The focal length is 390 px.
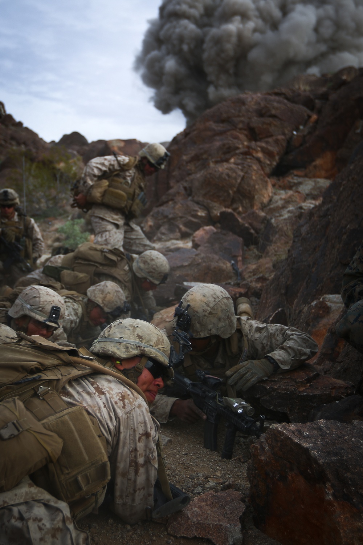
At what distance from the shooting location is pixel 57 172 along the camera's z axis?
18719 mm

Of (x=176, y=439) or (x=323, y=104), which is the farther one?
(x=323, y=104)

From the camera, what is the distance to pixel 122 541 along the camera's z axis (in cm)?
194

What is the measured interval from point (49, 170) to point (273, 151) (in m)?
11.0

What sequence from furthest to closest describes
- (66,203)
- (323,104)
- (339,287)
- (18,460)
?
(66,203), (323,104), (339,287), (18,460)

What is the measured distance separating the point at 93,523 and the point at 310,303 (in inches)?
120

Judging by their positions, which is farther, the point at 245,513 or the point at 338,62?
the point at 338,62

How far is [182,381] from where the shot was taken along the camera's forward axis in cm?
316

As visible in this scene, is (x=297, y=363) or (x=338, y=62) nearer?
(x=297, y=363)

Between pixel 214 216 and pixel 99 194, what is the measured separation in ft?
15.6

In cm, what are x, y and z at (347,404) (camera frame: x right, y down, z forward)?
(112, 89, 264)

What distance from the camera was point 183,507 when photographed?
6.81 feet

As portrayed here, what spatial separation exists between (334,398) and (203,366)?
1.11m

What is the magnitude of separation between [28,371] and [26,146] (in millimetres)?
26939

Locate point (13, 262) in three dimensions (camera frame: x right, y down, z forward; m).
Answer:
(-2.74, -0.16, 6.36)

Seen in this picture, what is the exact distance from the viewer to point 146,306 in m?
5.76

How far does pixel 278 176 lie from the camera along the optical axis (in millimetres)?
12570

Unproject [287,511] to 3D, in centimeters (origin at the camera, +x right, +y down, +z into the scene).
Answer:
(51, 115, 189)

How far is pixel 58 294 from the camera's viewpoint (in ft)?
14.0

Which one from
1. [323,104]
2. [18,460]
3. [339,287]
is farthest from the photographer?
[323,104]

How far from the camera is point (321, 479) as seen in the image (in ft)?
5.84

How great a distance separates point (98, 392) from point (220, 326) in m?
1.53

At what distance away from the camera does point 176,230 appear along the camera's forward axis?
10211 mm
